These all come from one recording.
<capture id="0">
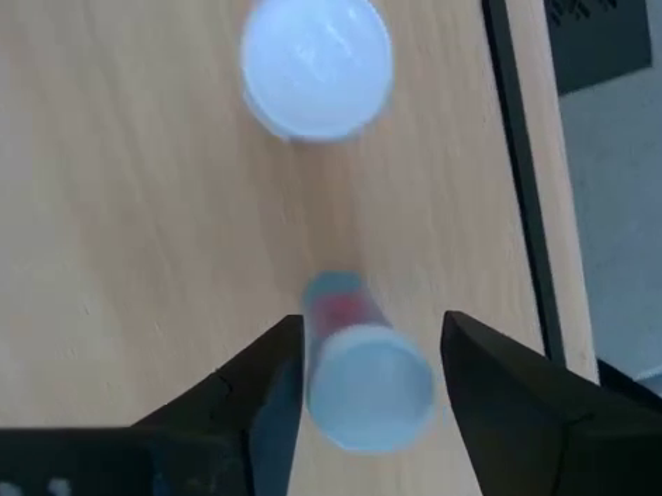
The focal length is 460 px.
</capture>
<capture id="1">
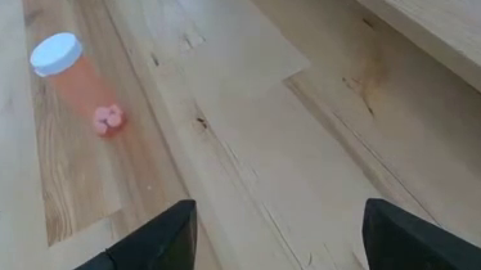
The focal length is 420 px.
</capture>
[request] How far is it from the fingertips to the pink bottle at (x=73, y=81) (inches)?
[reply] 6.6 in
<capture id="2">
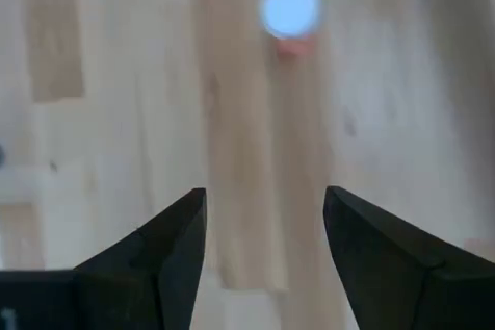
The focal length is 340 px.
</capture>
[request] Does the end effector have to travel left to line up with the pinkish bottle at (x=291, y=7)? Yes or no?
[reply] no
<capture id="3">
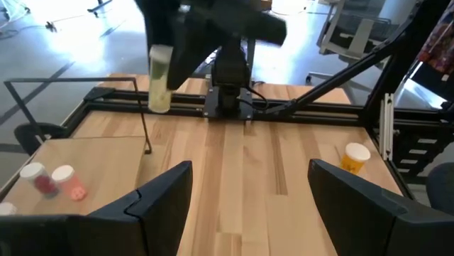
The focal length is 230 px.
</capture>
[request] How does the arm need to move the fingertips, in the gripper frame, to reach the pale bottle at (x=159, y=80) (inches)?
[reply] 3.0 in left, then 1.0 in up, then 4.8 in forward
